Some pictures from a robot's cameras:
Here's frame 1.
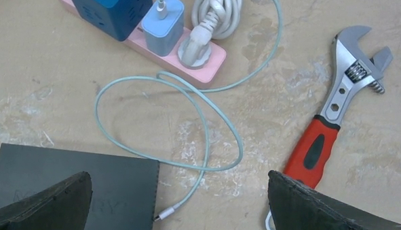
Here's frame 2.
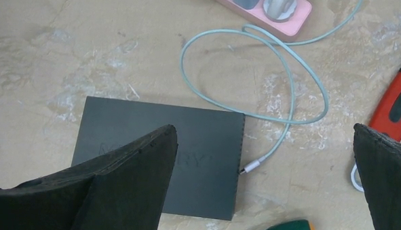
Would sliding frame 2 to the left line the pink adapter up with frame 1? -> yes
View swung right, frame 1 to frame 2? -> no
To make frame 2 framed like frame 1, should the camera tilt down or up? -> up
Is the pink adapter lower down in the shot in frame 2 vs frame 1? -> no
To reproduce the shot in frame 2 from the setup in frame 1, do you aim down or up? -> down
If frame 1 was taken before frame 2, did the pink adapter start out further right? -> no
